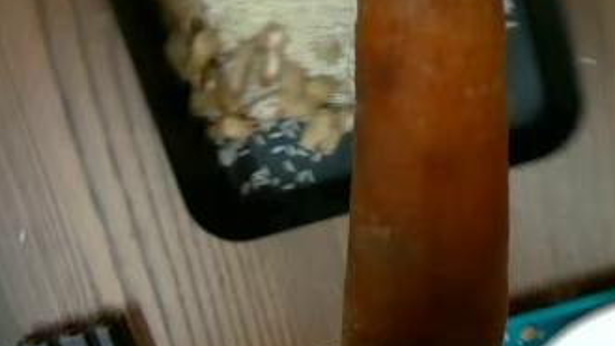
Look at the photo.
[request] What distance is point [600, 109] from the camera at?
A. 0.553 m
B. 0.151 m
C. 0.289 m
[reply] C
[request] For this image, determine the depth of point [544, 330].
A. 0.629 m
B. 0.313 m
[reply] B
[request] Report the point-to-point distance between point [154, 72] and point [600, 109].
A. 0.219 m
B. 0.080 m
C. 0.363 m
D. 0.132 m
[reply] A
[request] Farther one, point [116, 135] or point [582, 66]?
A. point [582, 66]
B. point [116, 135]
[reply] B
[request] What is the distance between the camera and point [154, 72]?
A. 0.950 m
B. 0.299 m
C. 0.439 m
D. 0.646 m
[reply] B
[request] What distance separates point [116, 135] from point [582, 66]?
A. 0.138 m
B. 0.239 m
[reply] B
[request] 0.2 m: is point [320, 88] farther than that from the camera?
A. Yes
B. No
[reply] A
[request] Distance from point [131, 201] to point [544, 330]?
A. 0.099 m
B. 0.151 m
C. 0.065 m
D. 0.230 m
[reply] D
